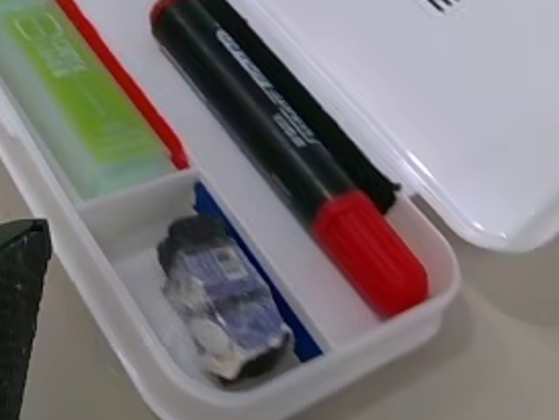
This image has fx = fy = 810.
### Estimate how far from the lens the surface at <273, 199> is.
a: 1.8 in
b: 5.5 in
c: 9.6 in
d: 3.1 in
c

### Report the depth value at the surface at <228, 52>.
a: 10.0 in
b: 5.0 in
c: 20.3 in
a

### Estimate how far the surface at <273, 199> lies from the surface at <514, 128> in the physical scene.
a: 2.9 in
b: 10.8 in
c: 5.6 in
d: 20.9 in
a

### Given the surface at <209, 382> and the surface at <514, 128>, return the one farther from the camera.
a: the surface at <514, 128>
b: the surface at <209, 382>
a

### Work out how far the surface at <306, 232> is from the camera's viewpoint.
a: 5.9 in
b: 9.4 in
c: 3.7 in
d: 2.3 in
b

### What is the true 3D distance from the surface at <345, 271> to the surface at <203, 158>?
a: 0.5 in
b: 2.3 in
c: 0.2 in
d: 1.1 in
b

